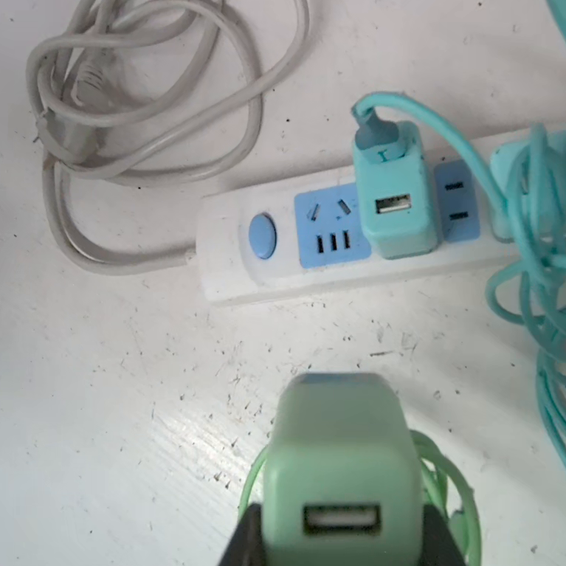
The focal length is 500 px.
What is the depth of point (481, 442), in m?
0.226
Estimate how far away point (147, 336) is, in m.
0.275
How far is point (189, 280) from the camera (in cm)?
27.4
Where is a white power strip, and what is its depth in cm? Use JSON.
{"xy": [238, 275], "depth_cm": 23.5}
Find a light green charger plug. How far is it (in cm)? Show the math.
Location: (342, 487)
Endpoints: (262, 534), (421, 534)
Size in the image = 421 − 262 = 159 px
Physical size ≈ 2.5 cm
Depth = focal length × physical size / size in the image = 500 × 2.5 / 159 = 7.9 cm
